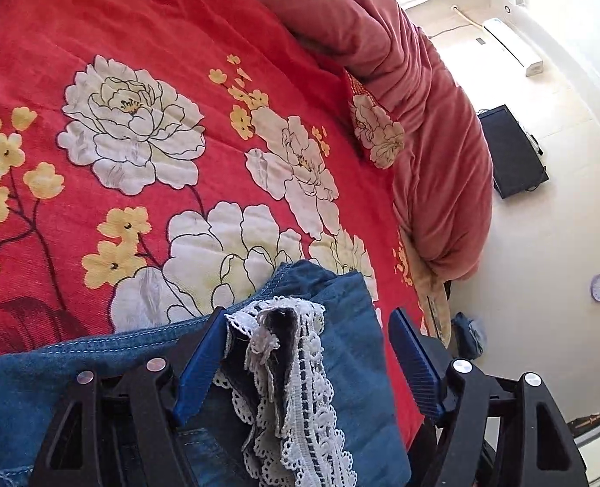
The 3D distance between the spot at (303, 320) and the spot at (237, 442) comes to 7 cm.
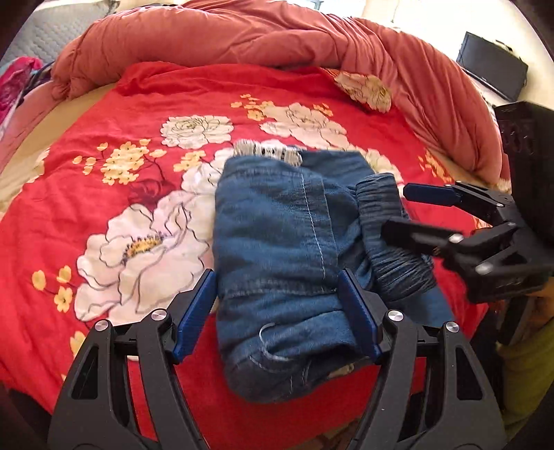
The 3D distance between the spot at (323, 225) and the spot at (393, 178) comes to 7 cm.
